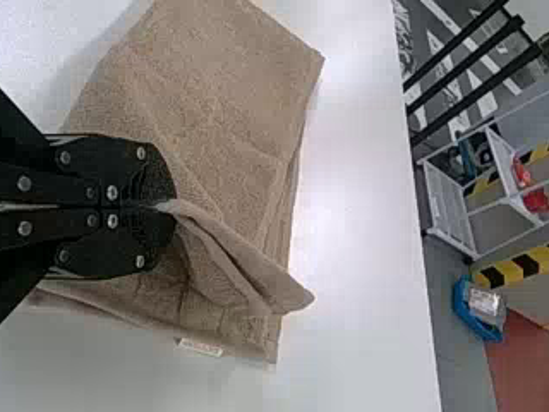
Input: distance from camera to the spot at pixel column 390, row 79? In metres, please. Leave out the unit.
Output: 0.625
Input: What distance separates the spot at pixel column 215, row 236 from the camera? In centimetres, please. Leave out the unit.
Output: 20.6
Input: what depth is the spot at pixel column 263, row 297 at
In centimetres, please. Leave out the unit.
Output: 24.1
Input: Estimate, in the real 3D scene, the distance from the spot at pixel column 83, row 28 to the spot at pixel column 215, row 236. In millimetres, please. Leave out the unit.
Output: 223
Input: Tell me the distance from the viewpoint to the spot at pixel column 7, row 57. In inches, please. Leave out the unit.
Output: 10.2
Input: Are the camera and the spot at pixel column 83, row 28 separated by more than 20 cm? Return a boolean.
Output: true
